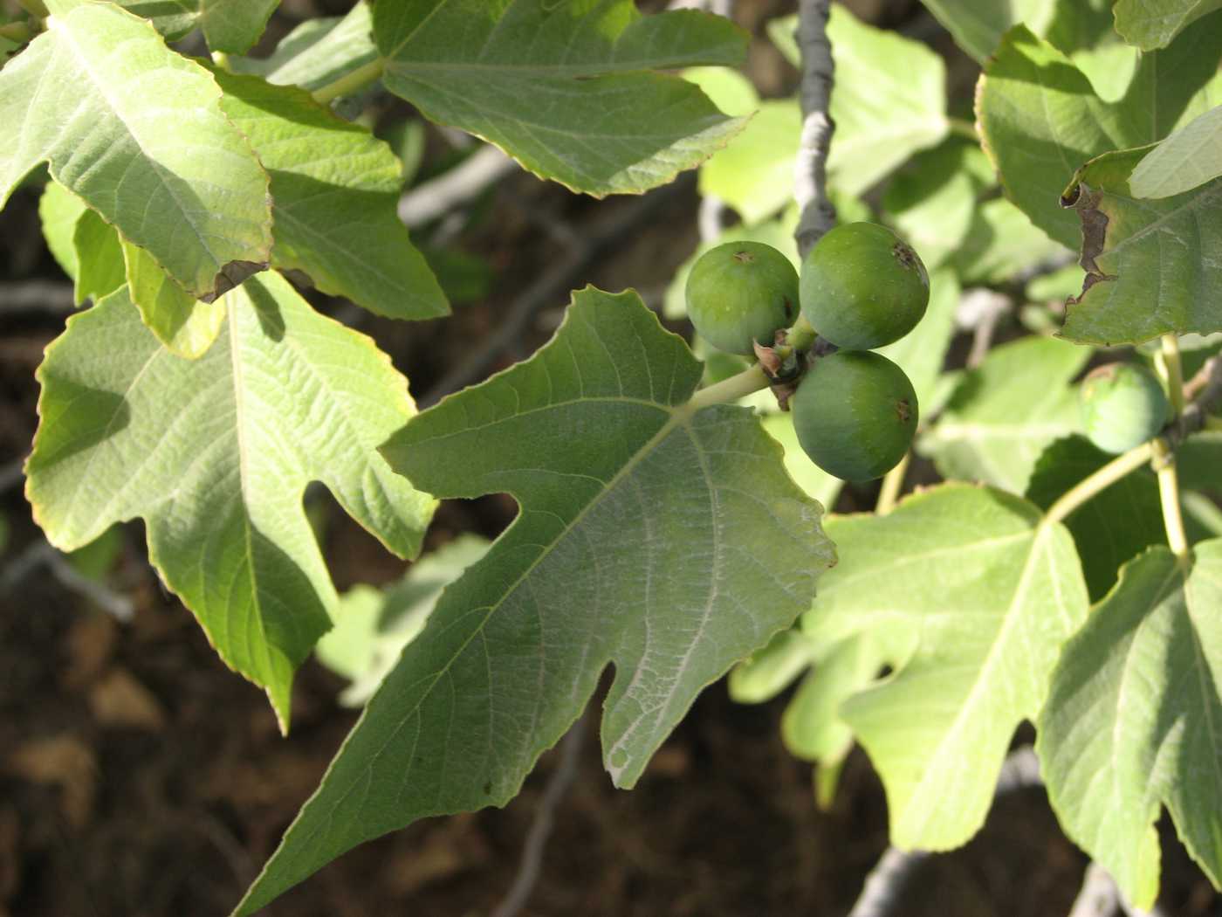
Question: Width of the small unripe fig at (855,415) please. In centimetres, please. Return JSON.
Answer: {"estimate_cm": 3.1}

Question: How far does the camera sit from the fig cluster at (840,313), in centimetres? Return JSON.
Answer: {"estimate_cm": 39.4}

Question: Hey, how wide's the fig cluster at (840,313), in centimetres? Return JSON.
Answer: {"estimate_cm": 6.0}

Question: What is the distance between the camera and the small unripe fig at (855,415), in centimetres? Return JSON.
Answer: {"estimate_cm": 39.3}

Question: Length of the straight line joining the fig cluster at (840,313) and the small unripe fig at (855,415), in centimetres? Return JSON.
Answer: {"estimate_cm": 2.4}

